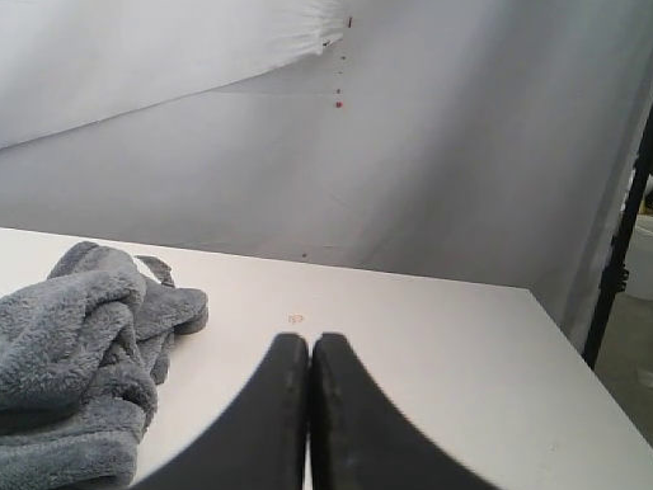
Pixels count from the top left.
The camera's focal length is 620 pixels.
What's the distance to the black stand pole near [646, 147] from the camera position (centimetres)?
96.0 centimetres
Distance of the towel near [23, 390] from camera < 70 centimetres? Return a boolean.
True
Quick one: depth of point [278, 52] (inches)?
37.2 inches
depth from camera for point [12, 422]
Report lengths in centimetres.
32.4 centimetres
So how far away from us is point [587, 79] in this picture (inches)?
38.6 inches
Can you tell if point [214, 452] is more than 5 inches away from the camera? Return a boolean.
False
